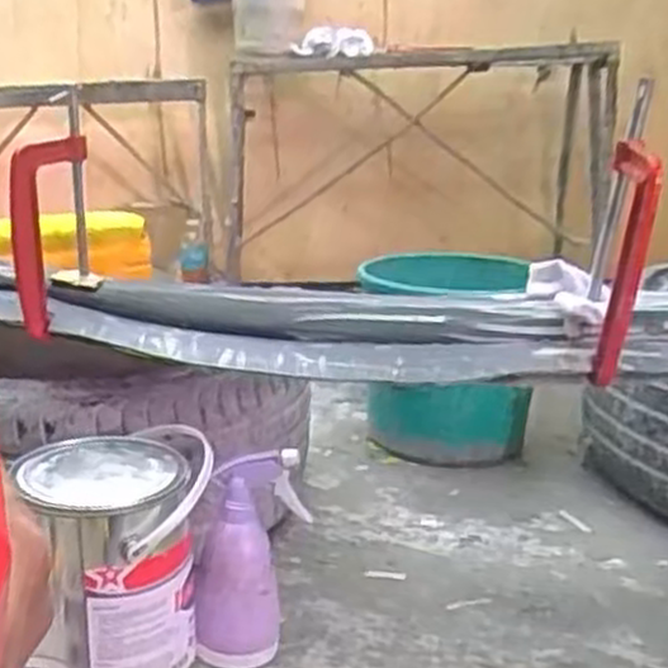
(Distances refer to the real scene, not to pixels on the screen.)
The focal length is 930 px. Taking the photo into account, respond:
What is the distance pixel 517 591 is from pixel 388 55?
1.52 meters

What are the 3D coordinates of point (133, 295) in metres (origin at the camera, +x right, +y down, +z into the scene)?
(-0.209, -0.040, 0.939)

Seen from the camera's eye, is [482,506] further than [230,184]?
No

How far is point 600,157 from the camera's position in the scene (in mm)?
2353

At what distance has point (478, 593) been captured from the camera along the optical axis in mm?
1051

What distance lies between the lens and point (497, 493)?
1316 mm

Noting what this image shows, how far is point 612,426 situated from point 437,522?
25.9 cm

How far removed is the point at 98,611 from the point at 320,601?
33.0 centimetres

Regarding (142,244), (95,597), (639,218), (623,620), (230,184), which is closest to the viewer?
(95,597)

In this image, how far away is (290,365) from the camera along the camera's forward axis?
856mm

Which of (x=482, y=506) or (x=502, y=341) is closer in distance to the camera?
(x=502, y=341)

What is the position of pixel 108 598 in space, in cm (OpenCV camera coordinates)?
(-18.6, 21.8, 73.7)

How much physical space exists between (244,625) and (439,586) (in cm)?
29.0

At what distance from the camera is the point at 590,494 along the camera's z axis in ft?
4.26

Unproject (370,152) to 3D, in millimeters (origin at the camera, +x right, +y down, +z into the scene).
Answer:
(78, -453, 2383)

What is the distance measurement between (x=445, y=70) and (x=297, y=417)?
4.614 ft

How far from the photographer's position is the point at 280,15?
224.9 cm

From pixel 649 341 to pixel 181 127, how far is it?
1.60 metres

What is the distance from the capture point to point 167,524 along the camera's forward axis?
750mm

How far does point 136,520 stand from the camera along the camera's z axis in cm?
74.2

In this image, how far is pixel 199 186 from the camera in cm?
232.7

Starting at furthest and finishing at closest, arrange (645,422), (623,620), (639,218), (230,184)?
1. (230,184)
2. (645,422)
3. (623,620)
4. (639,218)
